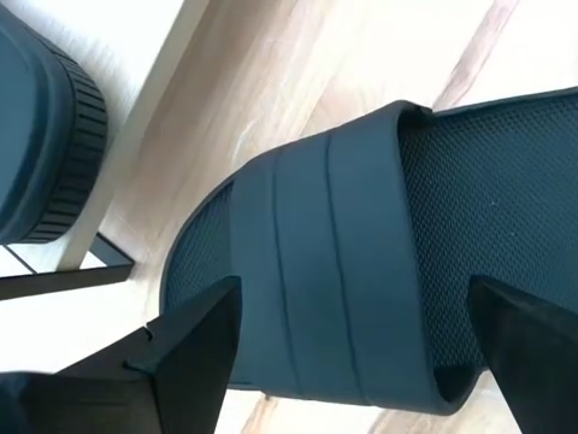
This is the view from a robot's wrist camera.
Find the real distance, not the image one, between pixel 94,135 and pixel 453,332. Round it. 15 cm
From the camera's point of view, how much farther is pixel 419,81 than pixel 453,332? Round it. 3 cm
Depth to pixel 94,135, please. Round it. 15 cm
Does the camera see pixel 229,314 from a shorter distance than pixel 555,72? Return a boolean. true
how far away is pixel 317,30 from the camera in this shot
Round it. 18 cm
